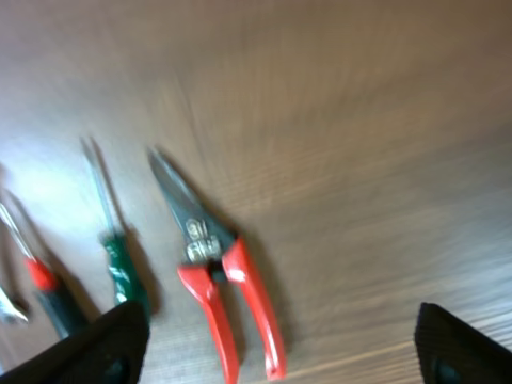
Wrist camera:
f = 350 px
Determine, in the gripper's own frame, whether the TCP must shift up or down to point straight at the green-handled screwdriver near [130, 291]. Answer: down
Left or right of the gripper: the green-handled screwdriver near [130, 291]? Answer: left
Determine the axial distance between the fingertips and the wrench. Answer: 121 millimeters
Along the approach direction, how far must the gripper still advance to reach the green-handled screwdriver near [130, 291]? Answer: 112 millimeters
